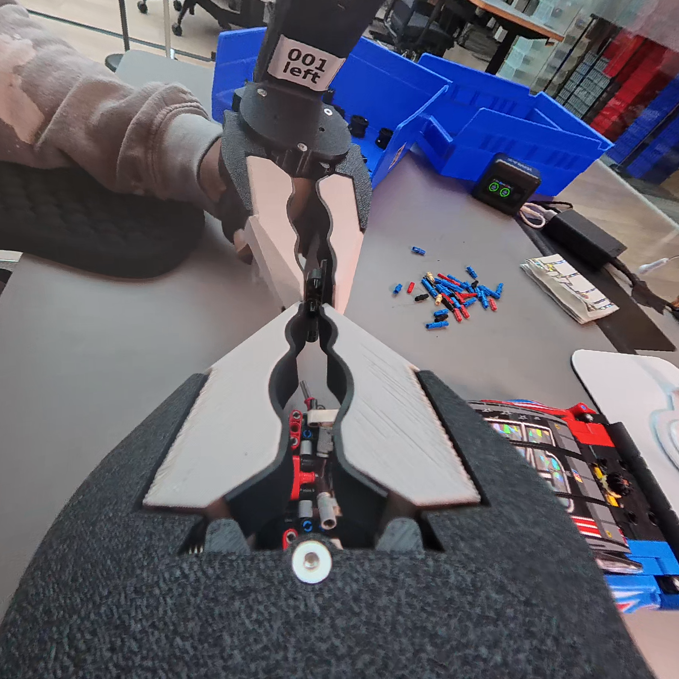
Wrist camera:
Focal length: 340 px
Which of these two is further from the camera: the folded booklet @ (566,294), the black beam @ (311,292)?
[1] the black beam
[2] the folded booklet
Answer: [2] the folded booklet
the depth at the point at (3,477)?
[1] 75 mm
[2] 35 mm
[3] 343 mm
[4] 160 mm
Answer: [4] 160 mm
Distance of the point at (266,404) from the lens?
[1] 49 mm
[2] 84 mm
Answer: [2] 84 mm
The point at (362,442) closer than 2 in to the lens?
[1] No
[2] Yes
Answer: [1] No
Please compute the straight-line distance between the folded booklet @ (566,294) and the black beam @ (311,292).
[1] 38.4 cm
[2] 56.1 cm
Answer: [1] 38.4 cm
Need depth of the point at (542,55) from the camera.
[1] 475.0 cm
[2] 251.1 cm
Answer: [1] 475.0 cm
